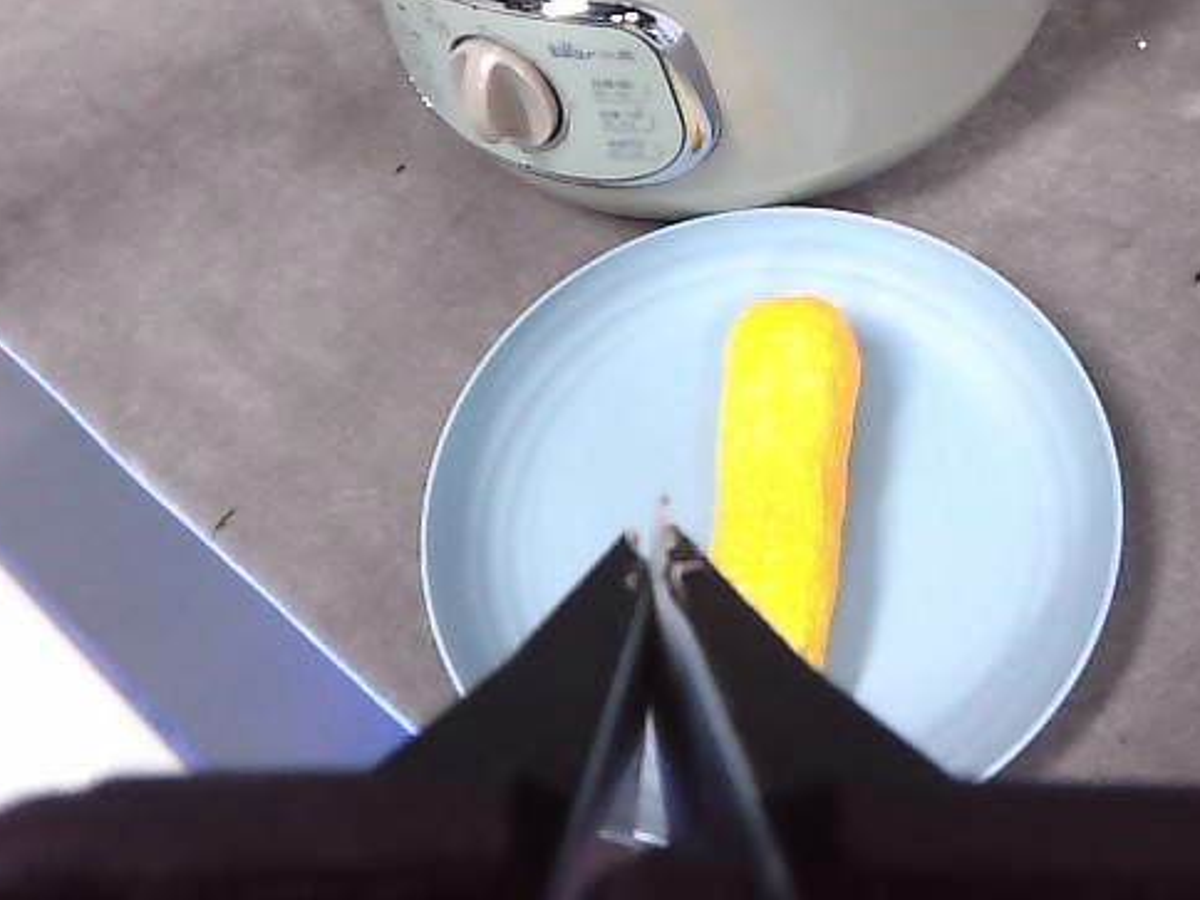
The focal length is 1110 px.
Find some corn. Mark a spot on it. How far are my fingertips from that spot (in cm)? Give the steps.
Where the fingertips would meet: pixel (653, 559), depth ≈ 13.4 cm
Corn: pixel (792, 358), depth ≈ 32.6 cm
Forward = object depth - fingertip depth = 32.6 - 13.4 = 19.2 cm
Right of the fingertips ≈ 4.0 cm
Down from the fingertips ≈ -2.2 cm
Straight-line distance = √(forward² + right² + down²) = √(19.2² + 4.0² + (-2.2)²) = 19.7 cm
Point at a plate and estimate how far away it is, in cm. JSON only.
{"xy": [985, 469], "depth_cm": 32.9}
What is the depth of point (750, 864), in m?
0.078
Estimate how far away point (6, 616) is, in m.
0.384
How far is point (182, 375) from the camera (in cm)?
42.3
